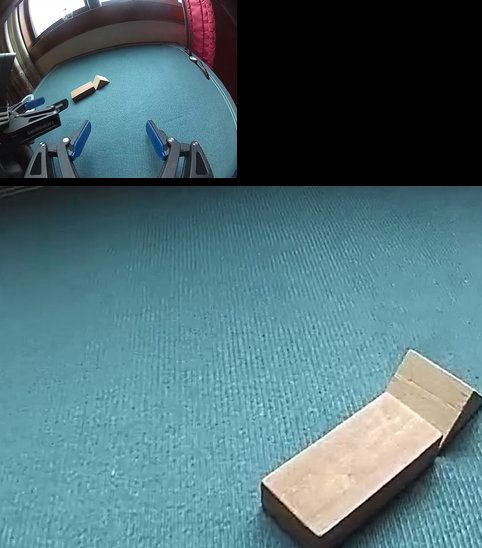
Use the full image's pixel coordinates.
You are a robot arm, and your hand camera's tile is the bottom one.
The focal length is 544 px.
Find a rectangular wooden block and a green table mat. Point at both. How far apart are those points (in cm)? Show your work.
Rectangular wooden block: at (354, 476), depth ≈ 16.4 cm
Green table mat: at (164, 326), depth ≈ 24.5 cm
Gap in the image plane ≈ 8.9 cm
Depth gap = 24.5 - 16.4 = 8.1 cm
Straight-line distance = √(gap in the image plane² + depth gap²) = √(8.9² + 8.1²) = 12.0 cm
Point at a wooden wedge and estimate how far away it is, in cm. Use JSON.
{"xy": [436, 386], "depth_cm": 18.3}
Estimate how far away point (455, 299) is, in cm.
23.8
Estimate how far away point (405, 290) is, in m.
0.245
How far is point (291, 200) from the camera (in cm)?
31.3
